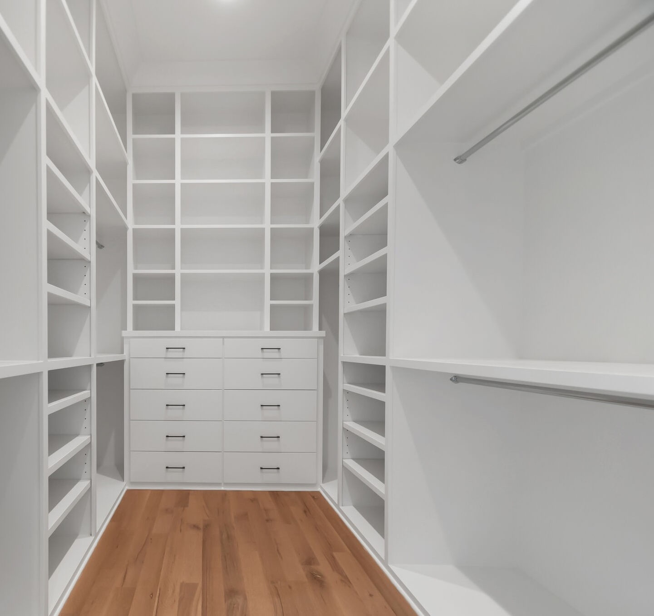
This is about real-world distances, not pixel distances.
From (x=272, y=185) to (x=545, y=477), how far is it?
7.74 ft

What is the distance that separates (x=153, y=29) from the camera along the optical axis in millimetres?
2594

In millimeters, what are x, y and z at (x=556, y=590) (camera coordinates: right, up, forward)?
(686, -844, 1425)

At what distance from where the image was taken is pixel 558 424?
4.75ft

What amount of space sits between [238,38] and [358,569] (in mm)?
2703

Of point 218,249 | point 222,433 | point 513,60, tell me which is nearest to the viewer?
point 513,60

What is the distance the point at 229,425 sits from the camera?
2711 mm

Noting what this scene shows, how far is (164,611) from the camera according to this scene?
140cm

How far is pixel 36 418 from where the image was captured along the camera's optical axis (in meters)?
1.31

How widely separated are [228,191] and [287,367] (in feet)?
4.06

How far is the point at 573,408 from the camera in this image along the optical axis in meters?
1.39

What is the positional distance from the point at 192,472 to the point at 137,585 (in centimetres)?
114

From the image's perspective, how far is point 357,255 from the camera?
233cm

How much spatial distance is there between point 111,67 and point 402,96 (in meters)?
1.80

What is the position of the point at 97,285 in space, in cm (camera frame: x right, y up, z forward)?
(-153, 15, 317)

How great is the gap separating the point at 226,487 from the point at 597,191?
232 centimetres

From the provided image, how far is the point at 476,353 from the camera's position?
1673 mm

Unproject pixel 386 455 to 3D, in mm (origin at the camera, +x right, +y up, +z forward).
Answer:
(211, -519, 1680)

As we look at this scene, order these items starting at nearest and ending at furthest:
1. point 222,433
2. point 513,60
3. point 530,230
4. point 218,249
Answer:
point 513,60 → point 530,230 → point 222,433 → point 218,249

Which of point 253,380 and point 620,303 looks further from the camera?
point 253,380

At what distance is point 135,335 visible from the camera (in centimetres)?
272

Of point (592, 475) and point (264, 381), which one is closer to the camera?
point (592, 475)
